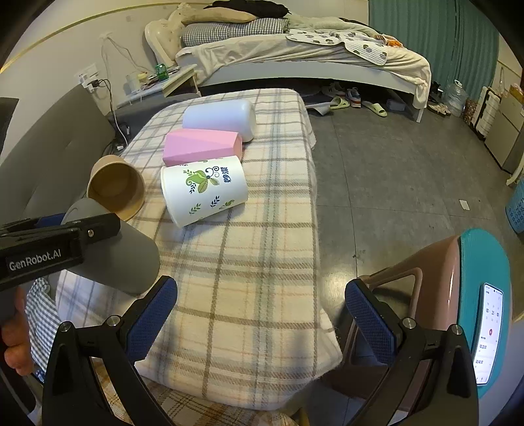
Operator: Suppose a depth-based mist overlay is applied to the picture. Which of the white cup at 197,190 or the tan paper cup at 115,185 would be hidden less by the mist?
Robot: the white cup
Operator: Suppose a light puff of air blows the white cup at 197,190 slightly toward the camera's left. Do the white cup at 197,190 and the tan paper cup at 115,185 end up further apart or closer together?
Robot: closer together
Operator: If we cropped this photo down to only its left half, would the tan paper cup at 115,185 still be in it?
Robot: yes
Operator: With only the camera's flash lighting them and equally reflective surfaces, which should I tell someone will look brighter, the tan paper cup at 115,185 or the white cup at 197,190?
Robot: the white cup
